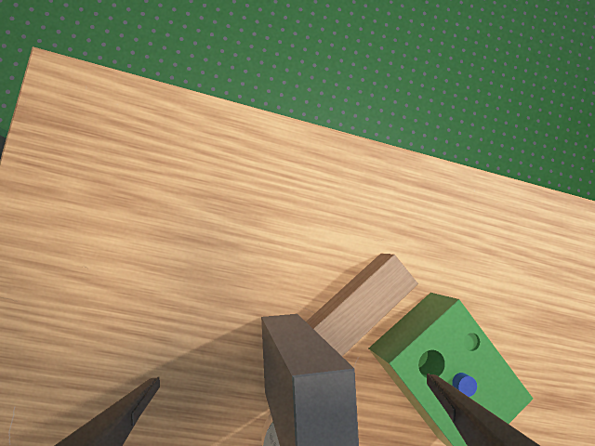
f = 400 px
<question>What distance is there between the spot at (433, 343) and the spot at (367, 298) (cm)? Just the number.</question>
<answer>5.8</answer>
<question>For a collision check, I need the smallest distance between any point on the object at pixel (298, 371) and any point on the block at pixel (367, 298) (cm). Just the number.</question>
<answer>0.4</answer>
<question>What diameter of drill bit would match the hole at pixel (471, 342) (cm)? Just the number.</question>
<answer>1.4</answer>
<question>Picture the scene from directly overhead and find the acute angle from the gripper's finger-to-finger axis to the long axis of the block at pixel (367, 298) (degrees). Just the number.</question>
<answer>40</answer>
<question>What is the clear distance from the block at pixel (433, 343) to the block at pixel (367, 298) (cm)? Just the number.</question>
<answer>2.2</answer>
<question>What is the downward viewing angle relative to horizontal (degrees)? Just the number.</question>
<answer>79</answer>
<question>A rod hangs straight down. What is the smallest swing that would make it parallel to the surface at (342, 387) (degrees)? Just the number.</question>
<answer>90</answer>
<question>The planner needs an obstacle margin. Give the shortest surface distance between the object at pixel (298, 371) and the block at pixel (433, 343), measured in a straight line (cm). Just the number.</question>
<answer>5.8</answer>
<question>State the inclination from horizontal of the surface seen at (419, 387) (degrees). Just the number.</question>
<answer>0</answer>
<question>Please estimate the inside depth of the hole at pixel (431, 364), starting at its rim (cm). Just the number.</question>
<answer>2.6</answer>
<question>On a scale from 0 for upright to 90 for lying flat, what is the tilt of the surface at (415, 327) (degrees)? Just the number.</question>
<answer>0</answer>
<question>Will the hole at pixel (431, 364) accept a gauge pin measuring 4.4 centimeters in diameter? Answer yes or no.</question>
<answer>no</answer>
